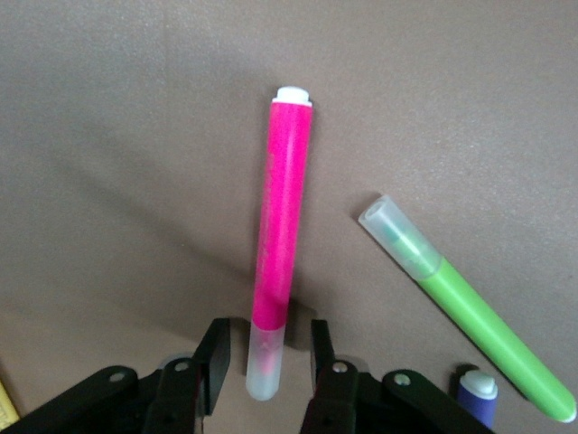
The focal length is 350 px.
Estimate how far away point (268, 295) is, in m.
0.14
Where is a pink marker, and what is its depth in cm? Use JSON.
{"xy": [292, 110], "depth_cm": 12.5}
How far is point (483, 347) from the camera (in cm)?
14.6
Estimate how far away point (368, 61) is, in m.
0.13
